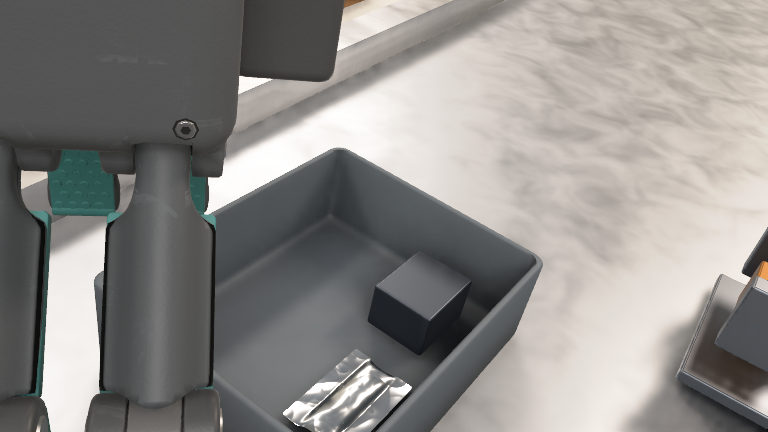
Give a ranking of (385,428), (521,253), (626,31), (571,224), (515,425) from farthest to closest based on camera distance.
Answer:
(626,31) > (571,224) > (521,253) > (515,425) > (385,428)

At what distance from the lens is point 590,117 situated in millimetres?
816

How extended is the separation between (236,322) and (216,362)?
0.036 m

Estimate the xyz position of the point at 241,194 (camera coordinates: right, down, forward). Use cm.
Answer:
(-11.7, -1.8, 58.6)

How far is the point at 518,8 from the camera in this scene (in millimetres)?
1067

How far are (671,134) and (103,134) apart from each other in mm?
797

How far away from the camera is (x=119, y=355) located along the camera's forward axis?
127 mm

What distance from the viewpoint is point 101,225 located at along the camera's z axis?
52.6 centimetres

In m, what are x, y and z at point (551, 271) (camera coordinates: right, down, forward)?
(0.136, 0.045, 0.578)

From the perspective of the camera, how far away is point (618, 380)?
0.495 meters

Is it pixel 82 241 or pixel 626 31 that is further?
pixel 626 31

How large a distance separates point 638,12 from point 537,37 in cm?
27.4

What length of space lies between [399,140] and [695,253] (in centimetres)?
29.0

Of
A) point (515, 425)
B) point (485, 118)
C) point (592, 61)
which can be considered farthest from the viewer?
point (592, 61)

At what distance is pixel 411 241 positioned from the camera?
1.750 feet

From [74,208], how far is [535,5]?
96.7cm

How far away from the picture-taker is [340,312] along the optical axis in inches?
19.37

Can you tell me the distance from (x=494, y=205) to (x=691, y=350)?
0.206 metres

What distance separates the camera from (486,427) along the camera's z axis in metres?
0.443

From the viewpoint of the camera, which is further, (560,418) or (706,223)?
(706,223)

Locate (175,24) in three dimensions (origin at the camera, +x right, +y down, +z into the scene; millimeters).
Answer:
(-33, -30, 112)

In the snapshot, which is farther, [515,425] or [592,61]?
[592,61]

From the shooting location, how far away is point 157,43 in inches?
4.44
